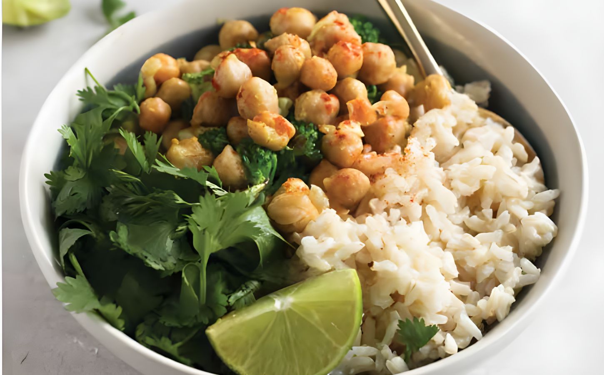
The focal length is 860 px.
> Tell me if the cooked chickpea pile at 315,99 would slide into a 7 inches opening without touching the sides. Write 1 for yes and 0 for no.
1
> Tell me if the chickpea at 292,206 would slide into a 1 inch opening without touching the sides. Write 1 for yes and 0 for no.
1
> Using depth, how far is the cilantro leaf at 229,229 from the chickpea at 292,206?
0.9 inches
